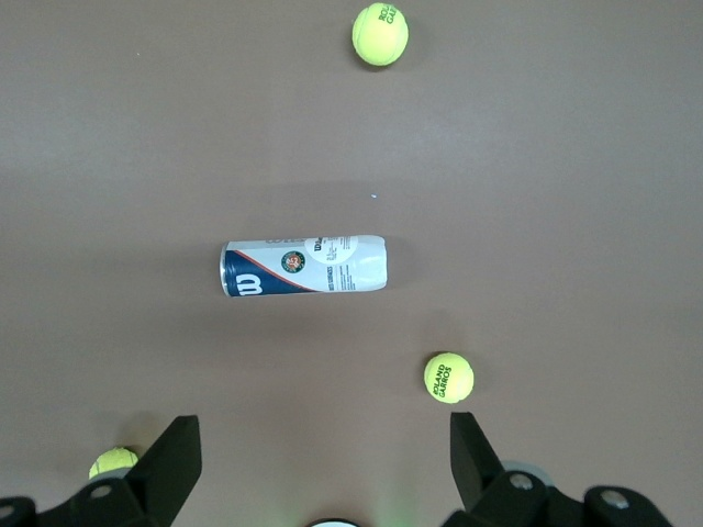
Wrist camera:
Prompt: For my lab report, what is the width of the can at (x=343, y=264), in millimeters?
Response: 70 millimeters

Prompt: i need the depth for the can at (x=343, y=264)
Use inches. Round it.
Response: 21 inches

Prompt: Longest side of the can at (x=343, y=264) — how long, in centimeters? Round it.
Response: 21 centimeters

